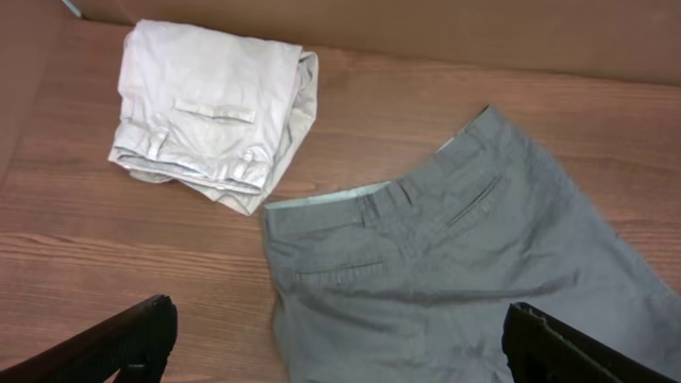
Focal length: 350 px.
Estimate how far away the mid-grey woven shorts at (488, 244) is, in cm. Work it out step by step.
Physical size ~ 54.4 cm
Opposite edges: (266, 248), (624, 242)
Size in the image = sqrt((624 - 266)**2 + (248 - 242)**2) = 358 px
Depth = focal length * physical size / size in the image = 350 * 54.4 / 358 = 53.2 cm
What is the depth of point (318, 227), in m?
0.515
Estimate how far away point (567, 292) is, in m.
0.507
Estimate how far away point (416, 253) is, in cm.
51.6
